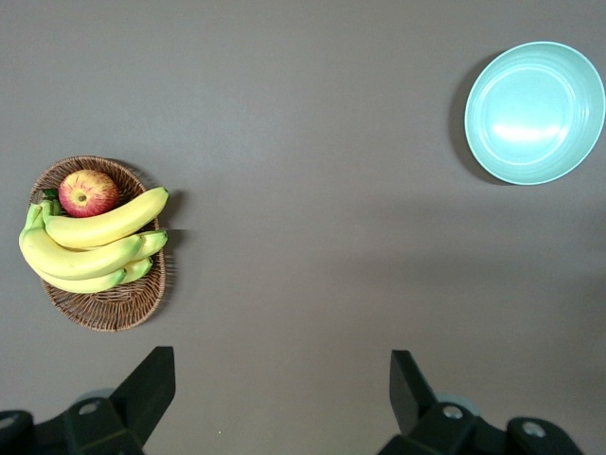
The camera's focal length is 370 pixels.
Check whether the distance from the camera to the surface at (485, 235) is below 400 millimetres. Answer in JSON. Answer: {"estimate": false}
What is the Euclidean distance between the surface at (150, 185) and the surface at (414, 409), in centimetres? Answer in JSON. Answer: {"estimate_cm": 55.7}
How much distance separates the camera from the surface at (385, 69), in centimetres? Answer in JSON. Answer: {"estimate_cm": 54.0}
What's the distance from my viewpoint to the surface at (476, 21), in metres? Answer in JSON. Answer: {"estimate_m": 0.525}
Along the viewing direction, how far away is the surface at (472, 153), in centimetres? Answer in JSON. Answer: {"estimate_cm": 53.1}
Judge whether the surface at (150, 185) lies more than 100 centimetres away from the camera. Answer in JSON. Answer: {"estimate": false}
